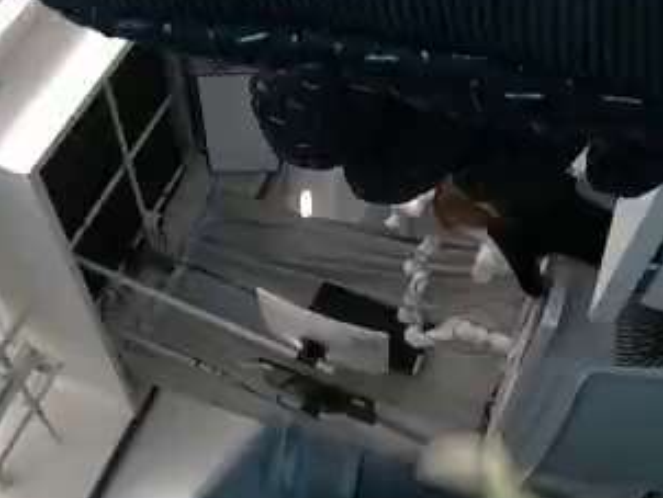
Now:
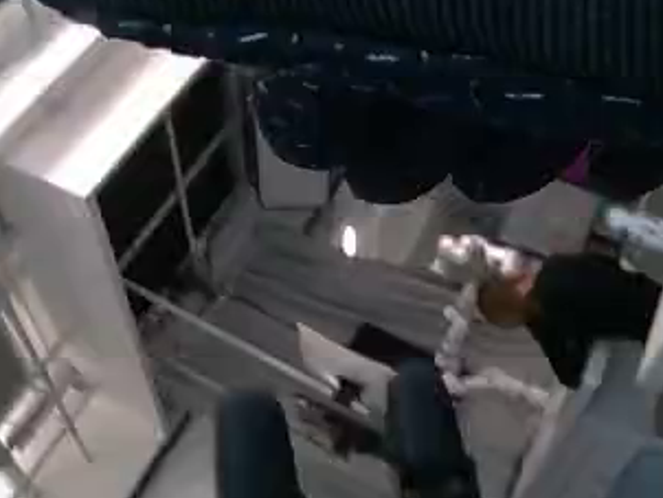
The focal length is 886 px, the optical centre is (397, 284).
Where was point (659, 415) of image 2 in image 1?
[618, 346]
